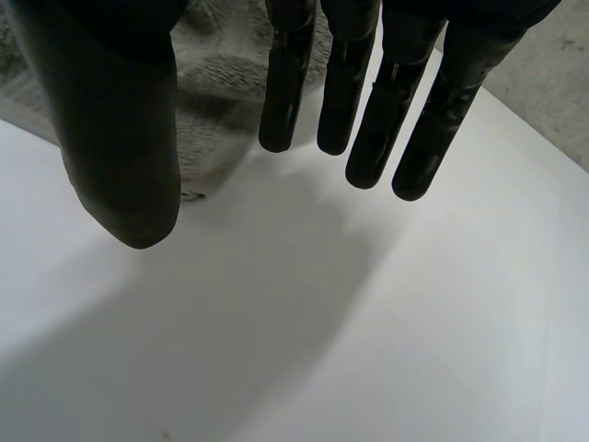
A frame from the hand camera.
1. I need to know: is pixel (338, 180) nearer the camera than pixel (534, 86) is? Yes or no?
yes
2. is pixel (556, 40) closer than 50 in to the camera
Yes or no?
yes
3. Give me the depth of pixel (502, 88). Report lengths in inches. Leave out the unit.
22.2
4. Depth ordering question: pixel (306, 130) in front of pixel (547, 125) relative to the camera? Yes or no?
yes
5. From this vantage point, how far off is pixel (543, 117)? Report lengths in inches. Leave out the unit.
21.7
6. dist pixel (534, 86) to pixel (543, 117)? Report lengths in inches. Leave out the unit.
2.0
